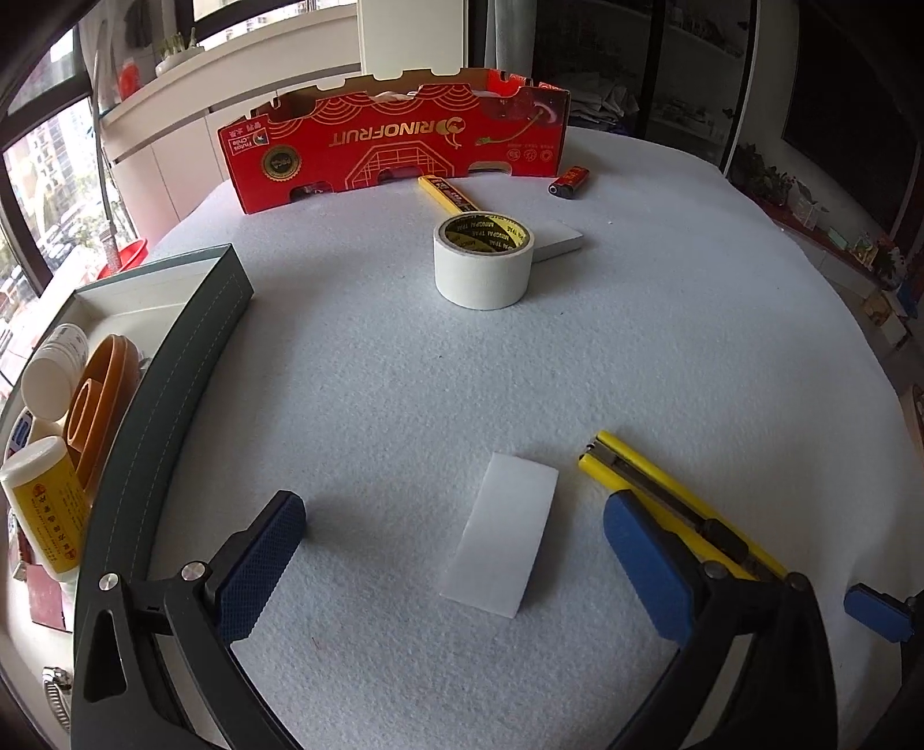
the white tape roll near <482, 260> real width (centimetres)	4.6
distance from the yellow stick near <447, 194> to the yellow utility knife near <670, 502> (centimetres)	23.2
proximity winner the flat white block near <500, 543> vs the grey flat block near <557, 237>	flat white block
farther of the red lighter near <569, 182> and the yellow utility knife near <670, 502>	red lighter
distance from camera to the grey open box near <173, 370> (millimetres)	115
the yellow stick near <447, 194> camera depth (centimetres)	22.5
